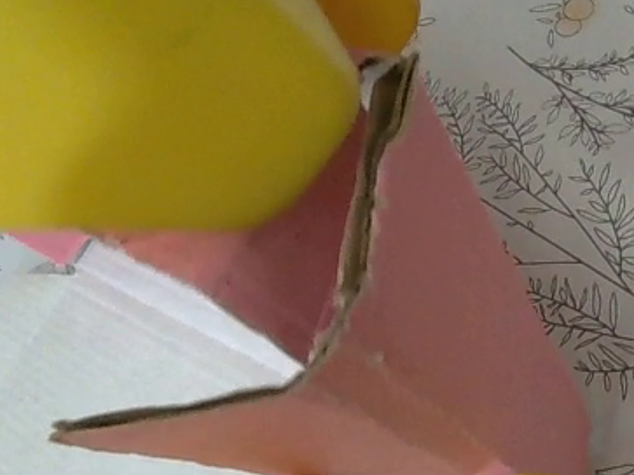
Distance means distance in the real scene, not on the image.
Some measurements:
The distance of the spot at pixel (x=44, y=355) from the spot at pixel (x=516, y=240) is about 0.176 meters.
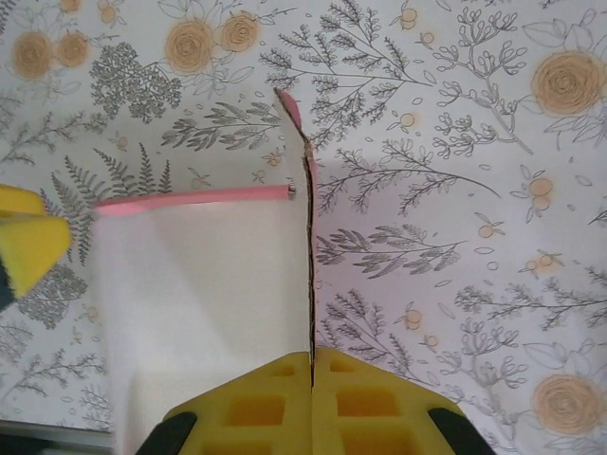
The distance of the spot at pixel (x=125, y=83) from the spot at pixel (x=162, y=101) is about 0.037 meters.
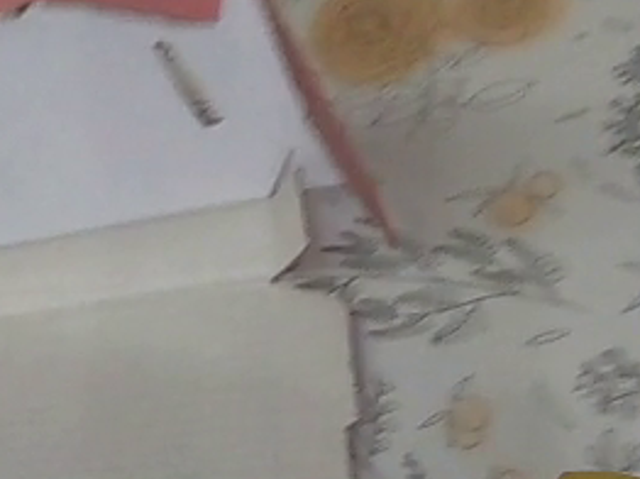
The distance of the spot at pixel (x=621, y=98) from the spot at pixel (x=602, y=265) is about 0.050 meters.
